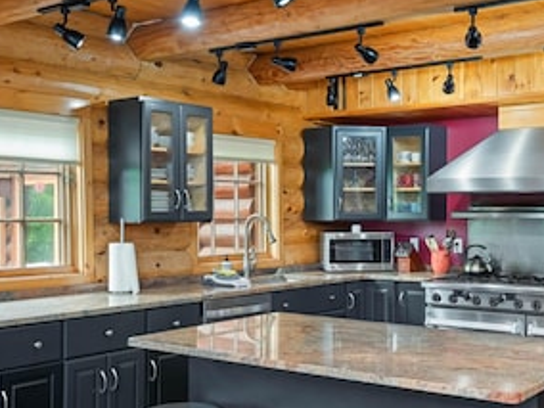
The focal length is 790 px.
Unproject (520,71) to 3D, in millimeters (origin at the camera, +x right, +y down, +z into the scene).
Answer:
(1811, -963, 5633)

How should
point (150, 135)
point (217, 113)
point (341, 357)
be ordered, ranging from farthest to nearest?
1. point (217, 113)
2. point (150, 135)
3. point (341, 357)

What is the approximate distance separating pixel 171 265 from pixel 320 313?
1.19m

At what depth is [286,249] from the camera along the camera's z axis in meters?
6.77

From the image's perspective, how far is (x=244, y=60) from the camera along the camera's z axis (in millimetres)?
6417

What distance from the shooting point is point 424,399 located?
9.03 feet

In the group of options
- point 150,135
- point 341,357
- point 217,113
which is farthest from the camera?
point 217,113

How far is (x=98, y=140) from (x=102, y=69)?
1.56 feet

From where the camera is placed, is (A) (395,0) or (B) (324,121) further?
(B) (324,121)

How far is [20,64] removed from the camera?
16.0 ft

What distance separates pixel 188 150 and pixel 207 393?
239 cm

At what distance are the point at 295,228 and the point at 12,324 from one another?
132 inches

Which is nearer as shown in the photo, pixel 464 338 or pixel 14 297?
pixel 464 338

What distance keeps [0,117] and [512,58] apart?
3.50 m

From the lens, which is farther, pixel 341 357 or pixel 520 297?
pixel 520 297

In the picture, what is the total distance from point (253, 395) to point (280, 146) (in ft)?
12.2

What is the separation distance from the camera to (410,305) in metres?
6.29

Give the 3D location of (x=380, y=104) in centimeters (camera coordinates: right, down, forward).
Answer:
(90, -82, 648)

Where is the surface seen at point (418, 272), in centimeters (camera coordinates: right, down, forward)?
(128, 60, 673)

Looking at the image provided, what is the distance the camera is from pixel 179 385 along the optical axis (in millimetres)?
4722

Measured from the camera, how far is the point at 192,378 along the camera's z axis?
3510mm

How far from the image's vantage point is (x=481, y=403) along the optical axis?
260 cm

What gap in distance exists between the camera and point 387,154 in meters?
6.81
